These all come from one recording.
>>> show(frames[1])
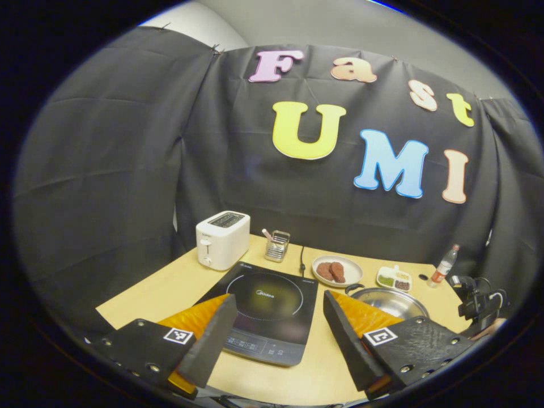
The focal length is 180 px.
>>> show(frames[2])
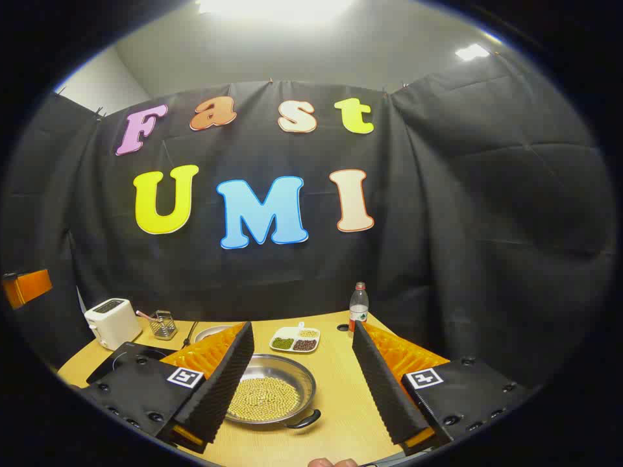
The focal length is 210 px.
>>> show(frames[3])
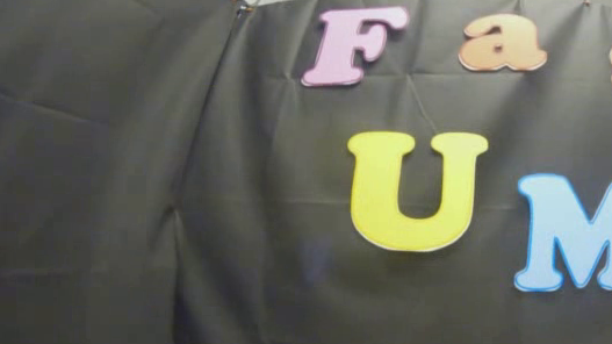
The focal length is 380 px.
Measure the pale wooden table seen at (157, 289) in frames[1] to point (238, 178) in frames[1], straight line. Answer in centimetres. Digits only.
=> 73.0
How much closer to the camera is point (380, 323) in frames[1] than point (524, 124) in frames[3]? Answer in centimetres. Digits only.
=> 78.4
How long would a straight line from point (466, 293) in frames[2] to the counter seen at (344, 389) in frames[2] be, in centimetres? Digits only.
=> 59.1
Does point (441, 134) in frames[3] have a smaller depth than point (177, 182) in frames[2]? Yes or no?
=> No
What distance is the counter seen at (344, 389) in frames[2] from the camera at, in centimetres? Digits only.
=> 36.6
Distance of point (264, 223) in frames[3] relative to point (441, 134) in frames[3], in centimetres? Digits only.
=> 56.9
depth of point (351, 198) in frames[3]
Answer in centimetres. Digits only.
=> 98.6
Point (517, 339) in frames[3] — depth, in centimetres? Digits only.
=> 73.2
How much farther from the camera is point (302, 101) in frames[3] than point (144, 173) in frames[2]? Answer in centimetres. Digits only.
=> 46.6
